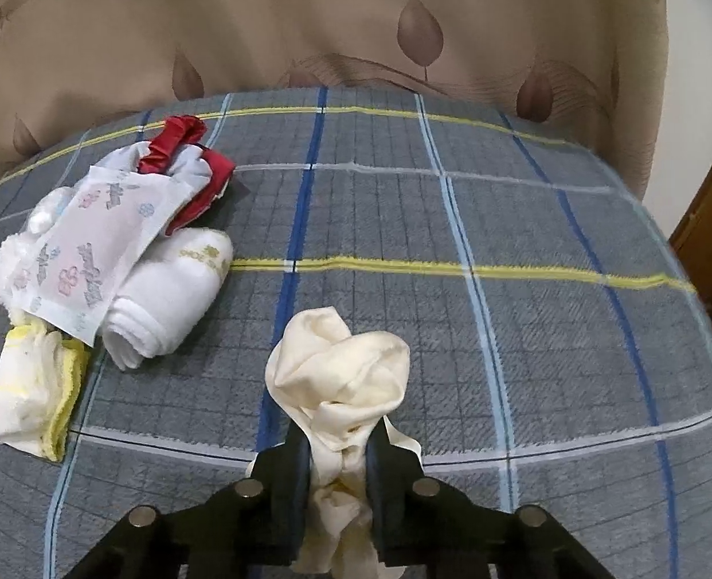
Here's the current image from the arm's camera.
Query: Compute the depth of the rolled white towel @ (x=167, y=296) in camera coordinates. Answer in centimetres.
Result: 13.8 centimetres.
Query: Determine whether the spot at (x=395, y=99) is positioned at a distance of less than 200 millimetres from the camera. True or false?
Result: false
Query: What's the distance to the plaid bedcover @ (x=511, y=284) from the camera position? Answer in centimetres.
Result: It's about 19.2 centimetres away.
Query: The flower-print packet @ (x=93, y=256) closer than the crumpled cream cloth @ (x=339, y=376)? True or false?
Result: false
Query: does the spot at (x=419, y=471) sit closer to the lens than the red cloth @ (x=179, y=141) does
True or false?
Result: true
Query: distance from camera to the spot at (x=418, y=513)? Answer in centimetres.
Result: The depth is 6.8 centimetres.
